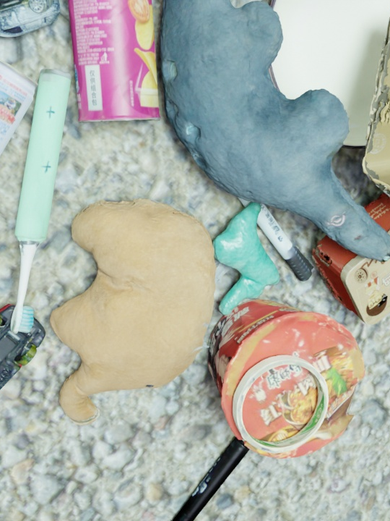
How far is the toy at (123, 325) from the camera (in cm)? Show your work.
Opposite edges: (94, 202), (94, 420)
Real size ≈ 19.6 cm
Apparent size = 420 - 202 = 218 px
Focal length ≈ 660 px
Depth = focal length · real size / apparent size = 660 · 19.6 / 218 = 59.3 cm
